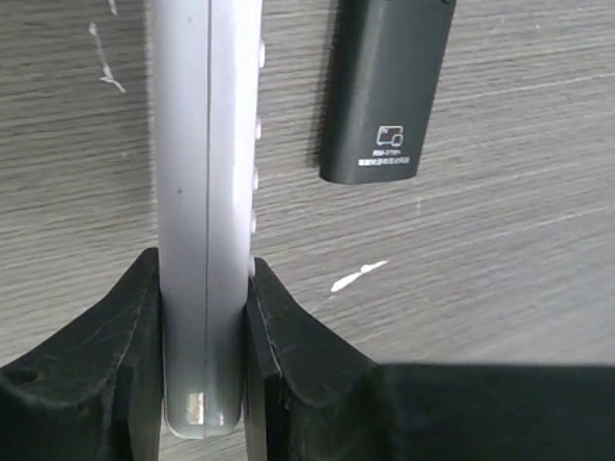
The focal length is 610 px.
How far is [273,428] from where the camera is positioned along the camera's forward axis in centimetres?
8.4

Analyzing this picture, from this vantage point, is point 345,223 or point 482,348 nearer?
point 345,223

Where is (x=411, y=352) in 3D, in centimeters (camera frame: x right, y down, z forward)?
(4.6, 5.6, 29.2)

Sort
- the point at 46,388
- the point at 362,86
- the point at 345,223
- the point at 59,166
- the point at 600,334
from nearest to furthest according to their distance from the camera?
the point at 46,388
the point at 59,166
the point at 362,86
the point at 345,223
the point at 600,334

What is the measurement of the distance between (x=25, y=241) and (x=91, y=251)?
2.1 centimetres

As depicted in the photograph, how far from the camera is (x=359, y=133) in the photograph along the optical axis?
0.664 feet

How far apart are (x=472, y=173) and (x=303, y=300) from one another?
88 millimetres

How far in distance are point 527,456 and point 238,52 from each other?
7.4 centimetres

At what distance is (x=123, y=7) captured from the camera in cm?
15.5

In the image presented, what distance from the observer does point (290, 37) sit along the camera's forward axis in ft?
0.613

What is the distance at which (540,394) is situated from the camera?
0.037m

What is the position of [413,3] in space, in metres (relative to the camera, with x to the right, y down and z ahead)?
(0.032, -0.070, 0.190)

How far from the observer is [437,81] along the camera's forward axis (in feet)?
0.685

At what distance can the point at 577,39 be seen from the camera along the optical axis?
0.257m

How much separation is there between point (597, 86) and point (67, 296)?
9.25 inches

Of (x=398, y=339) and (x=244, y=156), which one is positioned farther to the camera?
(x=398, y=339)

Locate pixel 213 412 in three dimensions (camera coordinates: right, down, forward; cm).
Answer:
(-1.9, 3.6, 12.0)

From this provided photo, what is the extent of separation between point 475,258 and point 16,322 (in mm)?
197

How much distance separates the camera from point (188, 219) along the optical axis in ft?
0.338

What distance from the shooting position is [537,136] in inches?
10.69

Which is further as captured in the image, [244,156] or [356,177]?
[356,177]

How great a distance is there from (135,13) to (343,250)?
0.401 ft

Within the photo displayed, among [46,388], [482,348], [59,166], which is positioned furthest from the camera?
[482,348]
